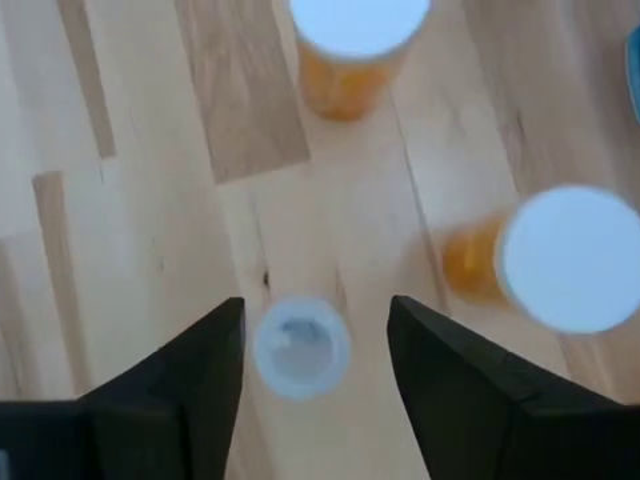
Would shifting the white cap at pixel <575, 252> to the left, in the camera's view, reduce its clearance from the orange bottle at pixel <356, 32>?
Yes.
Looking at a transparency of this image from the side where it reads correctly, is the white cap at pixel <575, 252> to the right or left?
Right.
